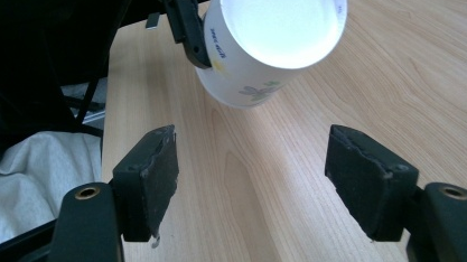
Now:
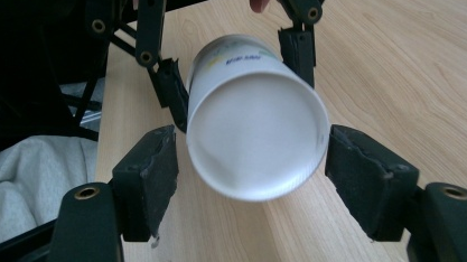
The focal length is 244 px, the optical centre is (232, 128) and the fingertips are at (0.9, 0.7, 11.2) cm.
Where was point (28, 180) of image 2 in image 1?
[39, 171]
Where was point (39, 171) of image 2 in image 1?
[49, 162]
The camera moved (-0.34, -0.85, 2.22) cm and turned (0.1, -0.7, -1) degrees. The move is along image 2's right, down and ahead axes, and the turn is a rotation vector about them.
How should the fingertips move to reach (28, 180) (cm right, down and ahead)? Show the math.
In image 1: (39, 171)
Lens distortion: small
With the camera's turn undone = (39, 171) rotated by (-0.1, 0.7, 1) degrees = (43, 168)
Parallax in x = 43 - 28 = 15 px
Pixels from centre = 43 - 232 = -189 px
Depth = (focal length · move right - pixels from centre · move ahead) / parallax = (244 · (-0.34) - (-189) · 2.22) / 15 = (-82.96 - (-419.58)) / 15 = 336.62 / 15 = 22.4 cm
Right of the camera ≈ -18.9 cm
Down from the camera ≈ 4.9 cm
From the fingertips = (right, down, depth) - fingertips = (-18.9, 4.9, 22.4) - (0.9, 0.7, 11.2) = (-19.8, 4.2, 11.2) cm
Between the fingers? no
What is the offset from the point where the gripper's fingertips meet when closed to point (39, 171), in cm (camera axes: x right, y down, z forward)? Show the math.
In image 1: (49, 162)
Lens distortion: small
With the camera's turn undone = (49, 162) rotated by (-0.1, 0.7, 1) degrees = (53, 159)
Parallax in x = 53 - 39 = 14 px
Pixels from centre = 53 - 232 = -179 px
Depth = (focal length · move right - pixels from centre · move ahead) / parallax = (244 · (-0.34) - (-179) · 2.22) / 14 = (-82.96 - (-397.38)) / 14 = 314.42 / 14 = 22.5 cm
Right of the camera ≈ -18.0 cm
Down from the camera ≈ 4.0 cm
From the fingertips = (right, down, depth) - fingertips = (-18.0, 4.0, 22.5) - (0.9, 0.7, 11.2) = (-18.9, 3.3, 11.3) cm
Between the fingers? no
